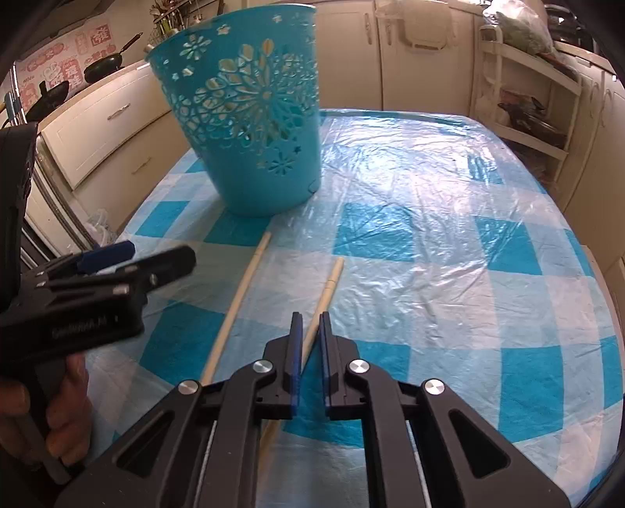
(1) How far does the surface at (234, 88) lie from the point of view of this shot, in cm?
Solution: 10.5 cm
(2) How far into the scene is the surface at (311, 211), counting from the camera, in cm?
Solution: 19.0 cm
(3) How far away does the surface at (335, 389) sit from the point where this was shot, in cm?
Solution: 7.3 cm
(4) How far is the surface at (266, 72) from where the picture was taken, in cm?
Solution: 10.4 cm
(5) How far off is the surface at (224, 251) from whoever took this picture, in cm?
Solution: 17.8 cm
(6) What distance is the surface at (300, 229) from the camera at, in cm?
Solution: 17.9 cm
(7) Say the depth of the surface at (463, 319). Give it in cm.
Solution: 11.5 cm
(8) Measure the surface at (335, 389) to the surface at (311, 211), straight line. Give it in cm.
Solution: 14.4 cm
